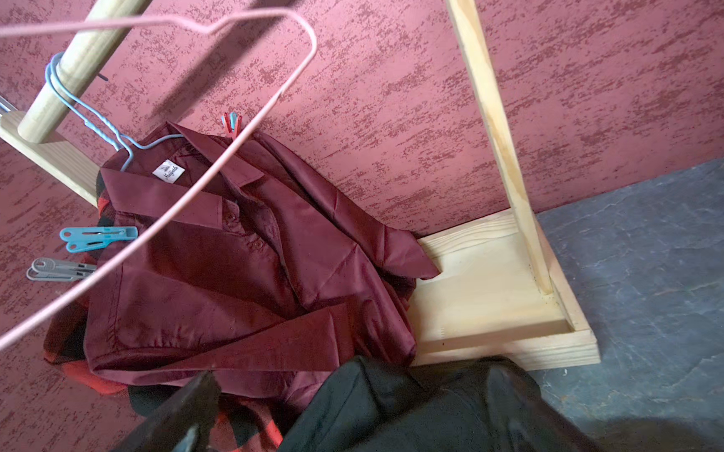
The teal clothespin at (97, 238) and the surface at (503, 36): which of them is farther from the lens?
=> the surface at (503, 36)
Now find how far the teal clothespin at (97, 238) is from the surface at (159, 31).
=> 13.2 inches
Which is nearer in depth, the maroon satin shirt at (231, 260) or the surface at (453, 293)?
=> the maroon satin shirt at (231, 260)
Say how much deeper the surface at (243, 109) sits than the surface at (178, 446).
=> 16.0 inches
What is the distance between the camera and the surface at (545, 91)?
=> 15.9 inches
what depth is the surface at (159, 31) at
=> 16.4 inches
From the camera, how far is the surface at (330, 90)?
=> 17.4 inches
